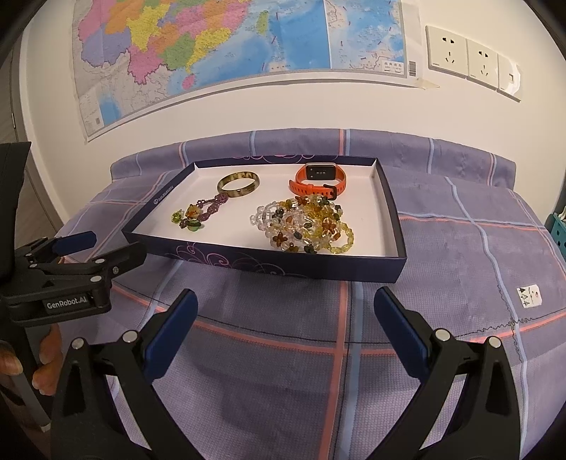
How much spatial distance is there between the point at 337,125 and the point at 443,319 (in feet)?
1.138

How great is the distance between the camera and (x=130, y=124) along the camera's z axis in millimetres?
423

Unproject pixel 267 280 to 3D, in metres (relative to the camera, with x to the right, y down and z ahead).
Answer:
(-0.015, 0.044, 0.181)

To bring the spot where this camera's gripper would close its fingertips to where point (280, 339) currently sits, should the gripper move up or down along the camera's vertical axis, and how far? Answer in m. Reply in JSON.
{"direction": "down", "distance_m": 0.042}

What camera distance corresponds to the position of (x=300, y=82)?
319 mm

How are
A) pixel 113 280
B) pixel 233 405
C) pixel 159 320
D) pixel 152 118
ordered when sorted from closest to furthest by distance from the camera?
pixel 159 320
pixel 233 405
pixel 113 280
pixel 152 118

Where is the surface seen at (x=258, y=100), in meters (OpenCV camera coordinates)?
(-0.050, -0.239, 0.355)

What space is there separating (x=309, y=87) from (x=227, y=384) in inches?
16.38

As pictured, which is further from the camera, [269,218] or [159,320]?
[269,218]

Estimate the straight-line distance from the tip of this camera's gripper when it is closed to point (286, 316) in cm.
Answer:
3.8

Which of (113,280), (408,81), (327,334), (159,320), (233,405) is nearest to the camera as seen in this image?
(159,320)

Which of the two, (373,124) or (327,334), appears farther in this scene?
(373,124)

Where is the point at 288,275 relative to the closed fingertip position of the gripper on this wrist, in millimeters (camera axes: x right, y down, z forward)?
(2, 4, 51)

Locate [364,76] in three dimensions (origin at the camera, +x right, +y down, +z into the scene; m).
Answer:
(0.136, -0.257, 0.285)

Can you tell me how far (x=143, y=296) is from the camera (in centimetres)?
17.4

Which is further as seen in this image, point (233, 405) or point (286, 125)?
point (286, 125)

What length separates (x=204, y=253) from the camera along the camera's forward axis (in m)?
0.188

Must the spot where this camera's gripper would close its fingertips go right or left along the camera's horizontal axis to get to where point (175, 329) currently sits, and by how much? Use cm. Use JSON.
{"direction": "left", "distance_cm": 4.8}

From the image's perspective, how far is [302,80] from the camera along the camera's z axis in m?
0.316

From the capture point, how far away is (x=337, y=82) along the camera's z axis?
0.305 m

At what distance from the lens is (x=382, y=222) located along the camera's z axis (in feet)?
0.719

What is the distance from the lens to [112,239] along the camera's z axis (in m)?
0.251

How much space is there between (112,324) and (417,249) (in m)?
0.309

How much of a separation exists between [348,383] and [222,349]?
9.0 cm

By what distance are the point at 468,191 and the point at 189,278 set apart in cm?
38.8

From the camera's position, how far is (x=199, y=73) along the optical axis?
0.327 metres

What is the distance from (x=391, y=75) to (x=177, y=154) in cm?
46.1
